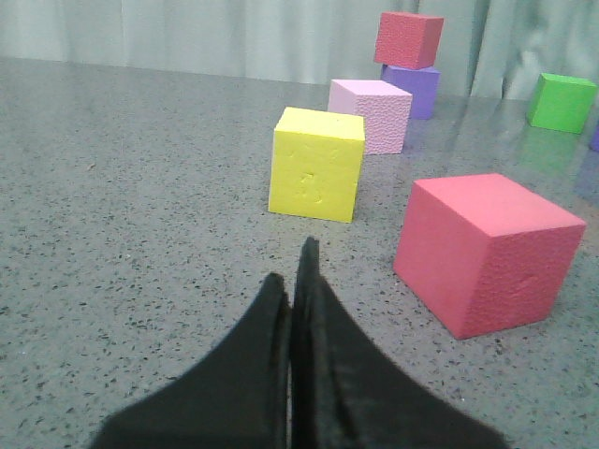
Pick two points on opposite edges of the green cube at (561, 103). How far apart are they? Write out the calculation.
Real span ≈ 6.9 cm
Edge pixels: (556, 130), (567, 76)
Span in pixels = √((567 − 556)² + (130 − 76)²) = 55 px
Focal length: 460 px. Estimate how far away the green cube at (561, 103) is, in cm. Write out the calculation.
Depth = focal length × real span ÷ span in pixels = 460 × 6.9 ÷ 55 = 57.7 cm
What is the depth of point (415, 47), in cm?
56.4
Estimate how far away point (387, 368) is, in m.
0.08
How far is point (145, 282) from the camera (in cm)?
24.3
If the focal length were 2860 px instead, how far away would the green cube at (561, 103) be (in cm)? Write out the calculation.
Depth = focal length × real span ÷ span in pixels = 2860 × 6.9 ÷ 55 = 358.8 cm
